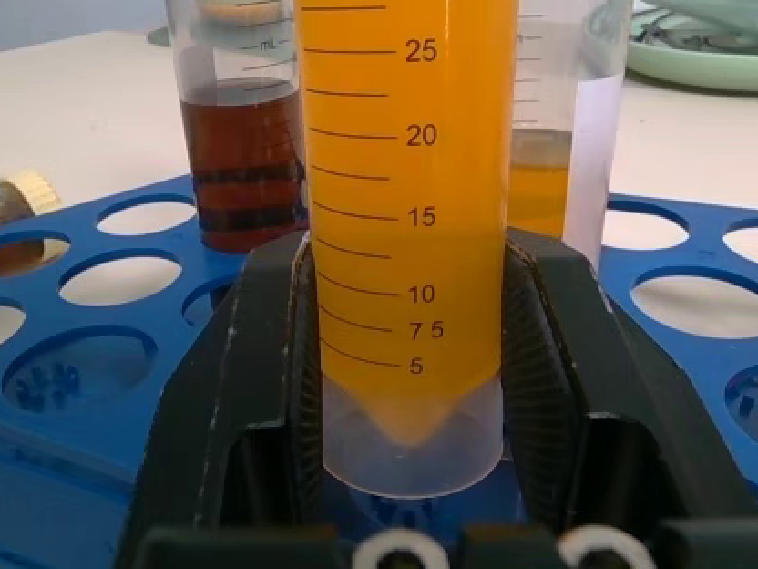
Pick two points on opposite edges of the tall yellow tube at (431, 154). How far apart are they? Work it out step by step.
Physical size: about 2.6 cm
Opposite edges: (307, 154), (509, 154)
Size in the image = 509 - 307 = 202 px
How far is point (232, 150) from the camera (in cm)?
16.3
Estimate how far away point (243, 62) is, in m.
0.15
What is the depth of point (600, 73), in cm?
12.1
